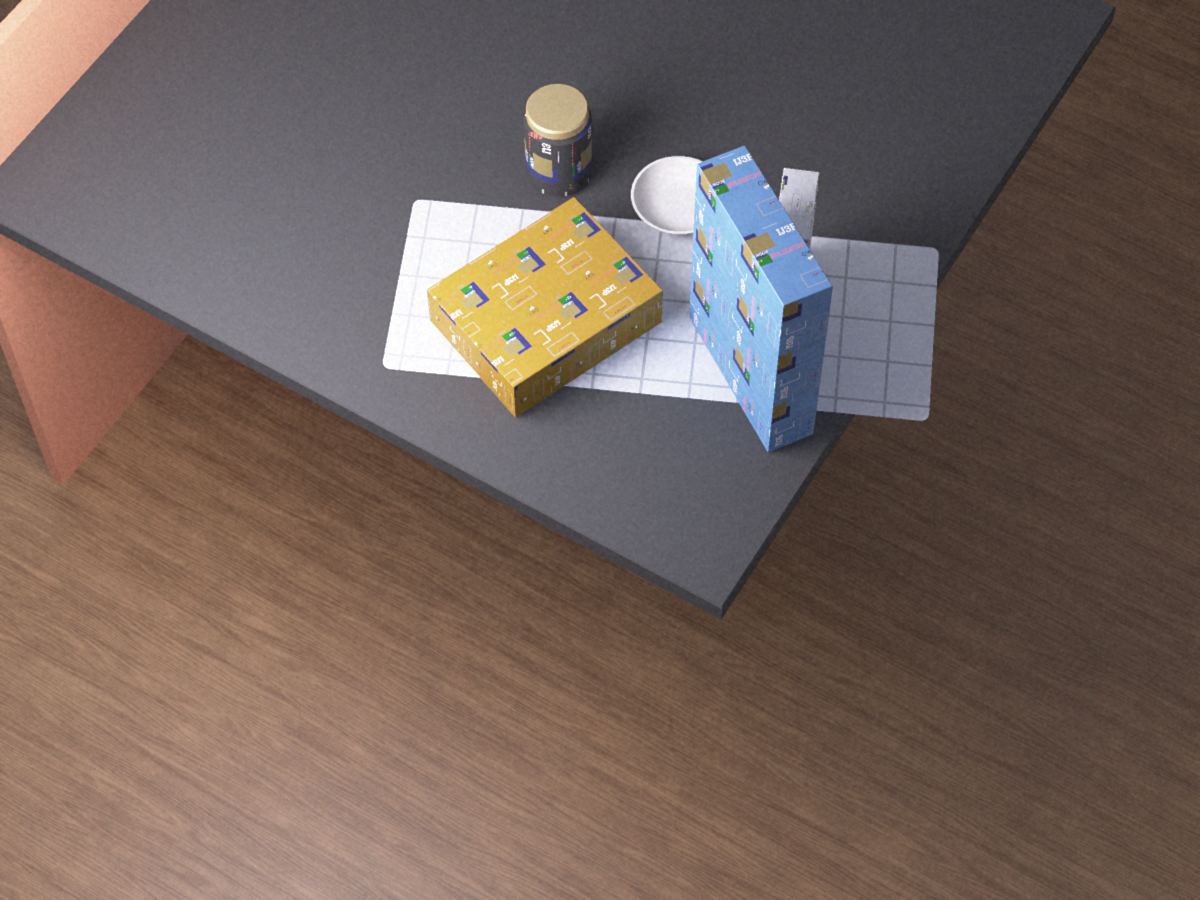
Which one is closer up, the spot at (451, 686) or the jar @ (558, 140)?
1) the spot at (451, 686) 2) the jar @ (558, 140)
2) the jar @ (558, 140)
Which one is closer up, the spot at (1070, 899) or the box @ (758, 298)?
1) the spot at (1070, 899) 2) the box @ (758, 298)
2) the box @ (758, 298)
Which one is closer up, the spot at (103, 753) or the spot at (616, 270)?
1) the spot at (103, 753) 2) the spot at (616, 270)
2) the spot at (616, 270)
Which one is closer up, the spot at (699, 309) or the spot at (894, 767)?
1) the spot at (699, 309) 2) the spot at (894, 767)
1) the spot at (699, 309)
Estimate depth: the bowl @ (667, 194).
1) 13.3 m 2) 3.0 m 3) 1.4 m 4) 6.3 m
2) 3.0 m
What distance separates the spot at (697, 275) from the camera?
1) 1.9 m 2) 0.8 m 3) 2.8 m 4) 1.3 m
3) 2.8 m
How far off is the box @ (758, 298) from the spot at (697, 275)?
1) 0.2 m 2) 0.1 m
1) 0.2 m
